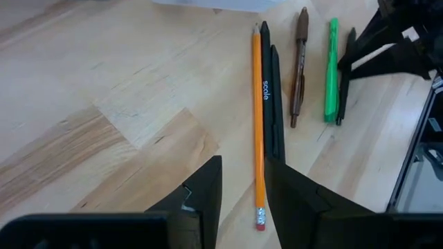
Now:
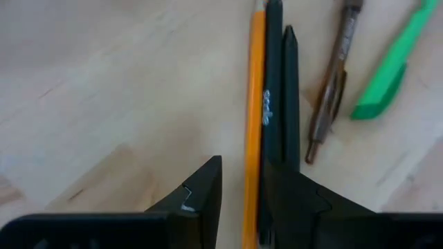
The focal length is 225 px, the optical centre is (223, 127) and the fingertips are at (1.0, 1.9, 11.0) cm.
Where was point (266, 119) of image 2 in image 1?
[265, 96]
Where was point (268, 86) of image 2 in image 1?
[266, 79]
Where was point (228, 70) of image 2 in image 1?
[241, 68]
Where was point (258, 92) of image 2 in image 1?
[260, 81]
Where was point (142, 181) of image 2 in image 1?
[198, 133]
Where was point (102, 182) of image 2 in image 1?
[174, 132]
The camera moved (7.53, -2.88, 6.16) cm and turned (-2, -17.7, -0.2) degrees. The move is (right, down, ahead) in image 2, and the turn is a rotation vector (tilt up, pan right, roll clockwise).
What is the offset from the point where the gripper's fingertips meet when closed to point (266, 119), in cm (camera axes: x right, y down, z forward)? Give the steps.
Same point in image 1: (265, 96)
Lens distortion: small
Without the rotation = (265, 96) rotated by (2, 17.7, 0.2) degrees = (345, 84)
Parallax in x = 345 - 266 = 79 px
Pixels from centre = 345 - 223 = 122 px
Depth = (focal length * move right - pixels from centre * move ahead) / parallax = (225 * 7.53 - 122 * 6.16) / 79 = (1694.25 - 751.52) / 79 = 942.73 / 79 = 11.9 cm
Right of the camera = (x - centre x) * depth / focal length = (266 - 223) * 11.9 / 225 = 2.3 cm
Down from the camera = (y - centre y) * depth / focal length = (119 - 127) * 11.9 / 225 = -0.4 cm
Offset = (right, down, depth) - fingertips = (2.3, -0.4, 11.9) - (1.0, 1.9, 11.0) = (1.3, -2.3, 0.9) cm
Between the fingers? no
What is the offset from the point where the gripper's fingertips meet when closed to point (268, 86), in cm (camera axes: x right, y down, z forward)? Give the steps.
Same point in image 1: (266, 79)
Lens distortion: small
Without the rotation = (266, 79) rotated by (2, 17.7, 0.2) degrees = (346, 65)
Parallax in x = 346 - 268 = 78 px
Pixels from centre = 346 - 223 = 123 px
Depth = (focal length * move right - pixels from centre * move ahead) / parallax = (225 * 7.53 - 123 * 6.16) / 78 = (1694.25 - 757.68) / 78 = 936.57 / 78 = 12.0 cm
Right of the camera = (x - centre x) * depth / focal length = (268 - 223) * 12.0 / 225 = 2.4 cm
Down from the camera = (y - centre y) * depth / focal length = (86 - 127) * 12.0 / 225 = -2.2 cm
Offset = (right, down, depth) - fingertips = (2.4, -2.2, 12.0) - (1.0, 1.9, 11.0) = (1.4, -4.1, 1.0) cm
Between the fingers? no
